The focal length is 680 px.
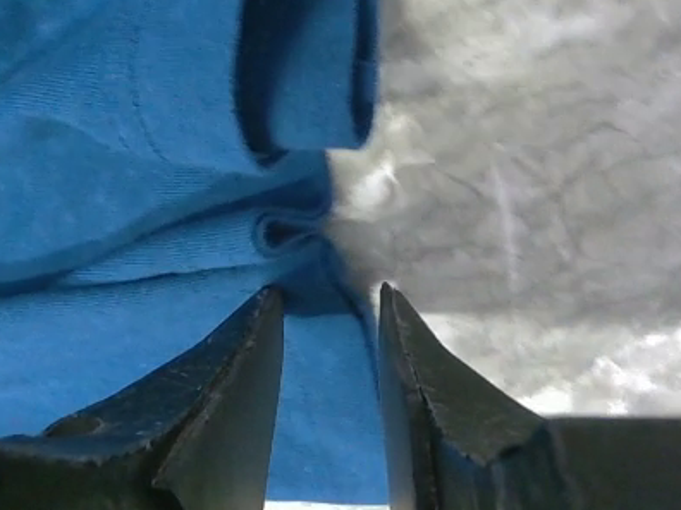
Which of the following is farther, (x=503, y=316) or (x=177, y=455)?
(x=503, y=316)

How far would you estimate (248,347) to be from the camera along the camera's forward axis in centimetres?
10.9

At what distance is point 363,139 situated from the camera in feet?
0.431

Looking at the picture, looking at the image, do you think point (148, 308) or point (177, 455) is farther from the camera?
point (148, 308)

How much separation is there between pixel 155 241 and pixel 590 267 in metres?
0.095

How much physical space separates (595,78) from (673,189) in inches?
1.04

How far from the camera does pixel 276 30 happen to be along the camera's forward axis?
125 millimetres

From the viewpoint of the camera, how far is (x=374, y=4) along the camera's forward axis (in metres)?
0.118

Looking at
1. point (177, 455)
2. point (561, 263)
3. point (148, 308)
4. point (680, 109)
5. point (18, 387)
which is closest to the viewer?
point (177, 455)

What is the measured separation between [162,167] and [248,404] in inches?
2.44

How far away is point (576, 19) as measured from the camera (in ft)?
0.371

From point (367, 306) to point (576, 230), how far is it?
50mm

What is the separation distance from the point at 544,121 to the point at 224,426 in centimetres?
7.9

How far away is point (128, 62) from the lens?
129 millimetres

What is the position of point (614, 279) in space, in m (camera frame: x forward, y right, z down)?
(0.137, 0.056, 0.005)

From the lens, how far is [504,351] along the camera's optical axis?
153mm

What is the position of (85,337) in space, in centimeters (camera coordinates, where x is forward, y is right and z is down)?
(17.1, -6.4, 2.1)

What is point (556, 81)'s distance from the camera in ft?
0.391

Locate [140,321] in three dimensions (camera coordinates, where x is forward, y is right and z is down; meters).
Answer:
(0.166, -0.049, 0.016)

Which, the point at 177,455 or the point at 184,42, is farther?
the point at 184,42

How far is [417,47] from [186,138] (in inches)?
1.90

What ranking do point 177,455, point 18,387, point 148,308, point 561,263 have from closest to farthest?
point 177,455 → point 561,263 → point 148,308 → point 18,387

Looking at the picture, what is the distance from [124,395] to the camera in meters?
0.090
